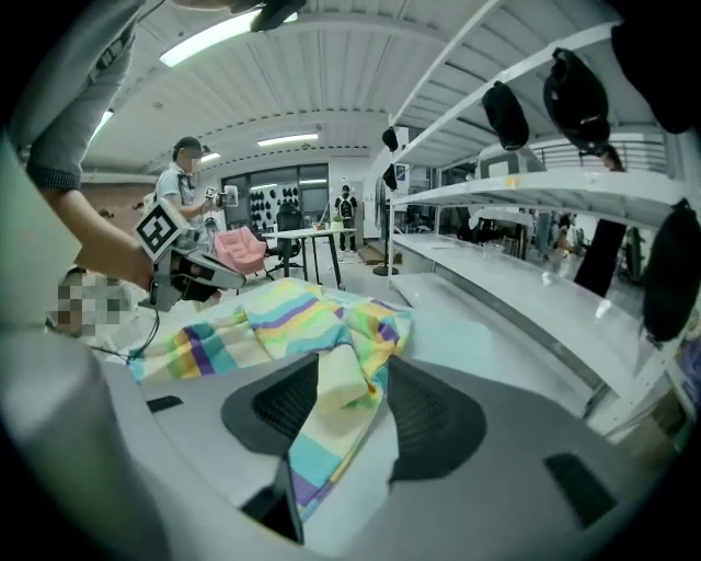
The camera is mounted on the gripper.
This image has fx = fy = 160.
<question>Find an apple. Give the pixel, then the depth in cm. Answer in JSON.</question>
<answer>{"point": null, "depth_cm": null}</answer>
